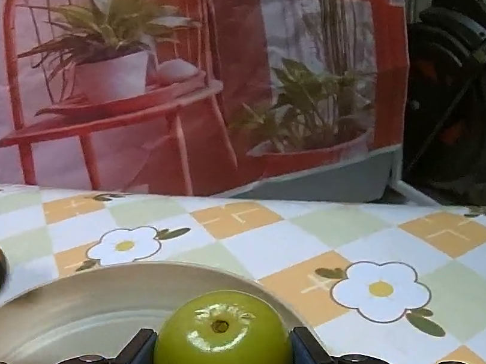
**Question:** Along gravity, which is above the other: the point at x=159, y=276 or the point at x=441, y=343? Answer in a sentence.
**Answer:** The point at x=159, y=276 is higher.

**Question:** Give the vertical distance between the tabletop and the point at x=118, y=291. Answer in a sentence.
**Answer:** Its height is 0.018 m.

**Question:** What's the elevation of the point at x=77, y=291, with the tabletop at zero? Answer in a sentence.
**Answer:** It's 0.021 m up.

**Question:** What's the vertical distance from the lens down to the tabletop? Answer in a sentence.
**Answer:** The camera is at 0.161 m.

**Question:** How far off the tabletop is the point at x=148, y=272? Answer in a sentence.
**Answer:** It's 0.024 m up.

